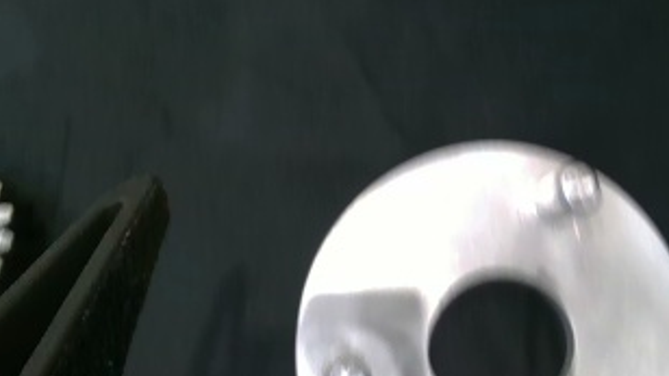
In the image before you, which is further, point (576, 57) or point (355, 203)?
point (576, 57)

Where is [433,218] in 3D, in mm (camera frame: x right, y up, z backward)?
(34, -10, -236)

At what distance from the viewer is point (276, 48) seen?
0.25 meters

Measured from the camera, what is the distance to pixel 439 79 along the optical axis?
25.4 cm

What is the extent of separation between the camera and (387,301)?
231 millimetres

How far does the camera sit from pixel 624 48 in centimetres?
25.9

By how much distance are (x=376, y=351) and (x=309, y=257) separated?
0.04 meters

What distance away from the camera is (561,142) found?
25.1 centimetres

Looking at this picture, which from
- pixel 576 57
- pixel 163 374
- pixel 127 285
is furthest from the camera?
pixel 576 57

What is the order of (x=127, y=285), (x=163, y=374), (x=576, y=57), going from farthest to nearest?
(x=576, y=57) → (x=163, y=374) → (x=127, y=285)

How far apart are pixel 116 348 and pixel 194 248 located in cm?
13.8

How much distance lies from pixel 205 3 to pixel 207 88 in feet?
0.10

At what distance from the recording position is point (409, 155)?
0.25 m

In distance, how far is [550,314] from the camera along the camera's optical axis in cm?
23.8

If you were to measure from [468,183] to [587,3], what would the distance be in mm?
87

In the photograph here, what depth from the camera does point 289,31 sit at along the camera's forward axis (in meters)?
0.25

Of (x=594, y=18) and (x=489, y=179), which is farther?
(x=594, y=18)

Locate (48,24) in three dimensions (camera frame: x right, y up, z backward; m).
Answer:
(-0.097, 0.056, -0.251)

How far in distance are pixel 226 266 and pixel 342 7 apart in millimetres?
100

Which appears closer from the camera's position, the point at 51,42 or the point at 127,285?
the point at 127,285

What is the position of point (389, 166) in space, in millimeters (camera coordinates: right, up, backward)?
(20, 7, -247)

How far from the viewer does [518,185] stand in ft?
0.78

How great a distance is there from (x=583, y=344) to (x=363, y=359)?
0.244 feet
